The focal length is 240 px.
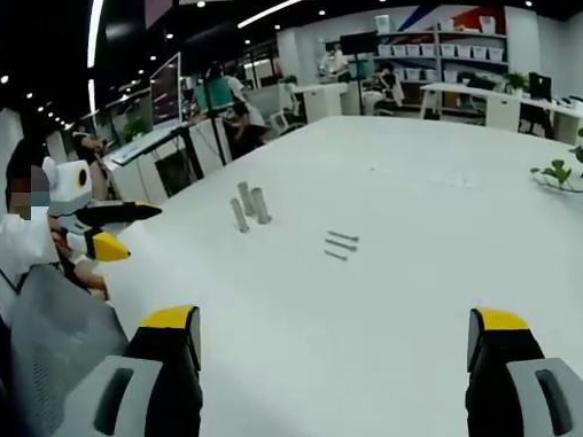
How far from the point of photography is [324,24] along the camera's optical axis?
4507mm

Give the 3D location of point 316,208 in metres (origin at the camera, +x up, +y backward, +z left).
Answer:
(0.019, -0.453, -0.046)

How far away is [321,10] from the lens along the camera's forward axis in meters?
4.22

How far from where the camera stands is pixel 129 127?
275.1 cm

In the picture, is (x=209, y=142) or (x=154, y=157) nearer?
(x=154, y=157)

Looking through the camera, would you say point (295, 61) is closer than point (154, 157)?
No

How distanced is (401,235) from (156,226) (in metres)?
0.52

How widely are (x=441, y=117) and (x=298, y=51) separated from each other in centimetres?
375.3

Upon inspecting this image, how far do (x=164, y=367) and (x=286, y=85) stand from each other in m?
3.76

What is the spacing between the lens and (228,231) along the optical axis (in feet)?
1.46

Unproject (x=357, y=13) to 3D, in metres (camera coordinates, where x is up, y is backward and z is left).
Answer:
(4.678, -3.960, -1.337)

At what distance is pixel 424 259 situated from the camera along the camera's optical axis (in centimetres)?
28.7

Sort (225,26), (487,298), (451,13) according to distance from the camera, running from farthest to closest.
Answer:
(451,13), (225,26), (487,298)

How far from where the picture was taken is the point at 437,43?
10.566ft

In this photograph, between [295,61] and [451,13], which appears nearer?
[451,13]

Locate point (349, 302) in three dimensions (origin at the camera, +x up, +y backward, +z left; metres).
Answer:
(-0.097, -0.265, -0.064)

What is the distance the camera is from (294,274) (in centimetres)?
32.3

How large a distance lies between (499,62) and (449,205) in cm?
498.1

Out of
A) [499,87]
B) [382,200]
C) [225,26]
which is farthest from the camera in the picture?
[499,87]

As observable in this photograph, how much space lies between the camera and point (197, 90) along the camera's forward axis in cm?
176.0

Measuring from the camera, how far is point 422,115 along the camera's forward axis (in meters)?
2.54

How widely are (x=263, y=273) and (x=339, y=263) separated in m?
0.11

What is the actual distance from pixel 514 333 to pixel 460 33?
5405mm
